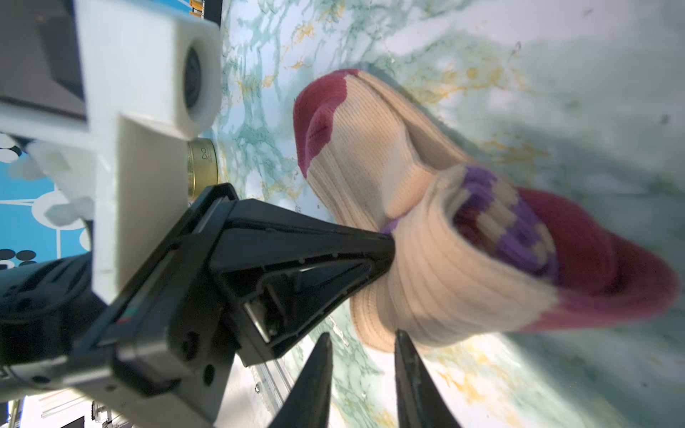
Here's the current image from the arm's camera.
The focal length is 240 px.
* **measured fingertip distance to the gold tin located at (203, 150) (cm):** 39
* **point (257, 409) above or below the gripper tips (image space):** below
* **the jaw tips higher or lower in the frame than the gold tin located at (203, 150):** lower
